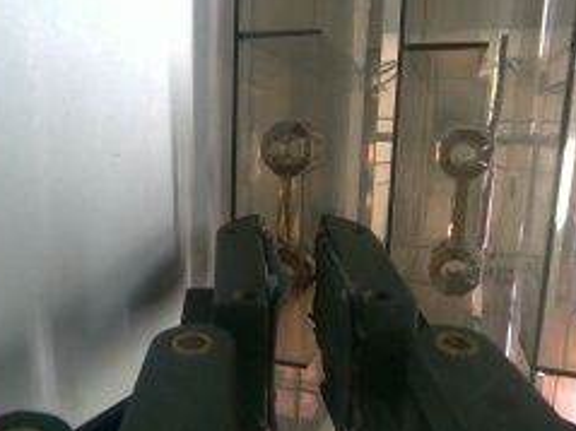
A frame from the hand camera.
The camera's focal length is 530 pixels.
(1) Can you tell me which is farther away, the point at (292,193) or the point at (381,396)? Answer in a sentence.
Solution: That's the point at (292,193).
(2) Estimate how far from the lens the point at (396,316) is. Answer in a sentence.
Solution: It's roughly 7.7 centimetres from the lens.
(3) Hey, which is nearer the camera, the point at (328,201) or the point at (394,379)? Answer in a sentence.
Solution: That would be the point at (394,379).
